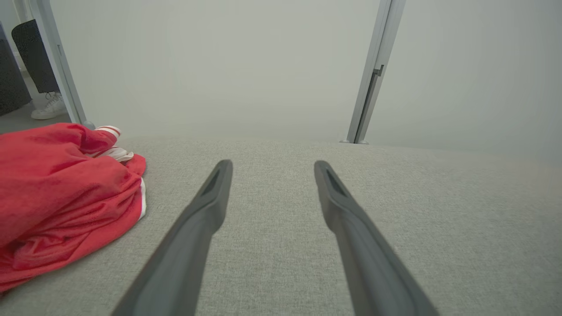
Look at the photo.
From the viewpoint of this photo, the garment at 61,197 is 18.7 cm away.
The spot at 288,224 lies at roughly 25.9 cm from the camera.
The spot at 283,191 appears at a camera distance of 31.1 cm.
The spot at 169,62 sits 68.2 cm from the camera.
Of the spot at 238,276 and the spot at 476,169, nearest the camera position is the spot at 238,276.
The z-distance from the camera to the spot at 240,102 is 73.8 cm.
